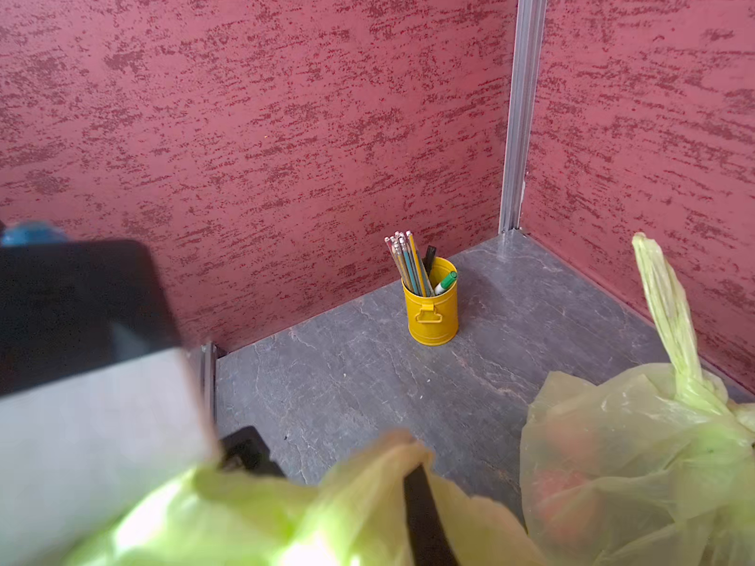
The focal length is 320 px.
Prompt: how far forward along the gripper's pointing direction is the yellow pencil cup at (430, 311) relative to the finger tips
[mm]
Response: I'd say 367 mm.

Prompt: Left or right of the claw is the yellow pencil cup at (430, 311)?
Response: Right, judging by the image.

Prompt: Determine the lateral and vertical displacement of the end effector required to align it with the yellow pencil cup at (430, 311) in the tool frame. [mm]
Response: Go 62 mm right and 183 mm down.

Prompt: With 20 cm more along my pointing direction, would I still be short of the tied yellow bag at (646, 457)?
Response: No

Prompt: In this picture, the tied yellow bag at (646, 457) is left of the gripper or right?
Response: From what I can see, right.

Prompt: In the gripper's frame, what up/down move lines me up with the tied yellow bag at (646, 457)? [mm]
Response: Move the gripper 150 mm down.

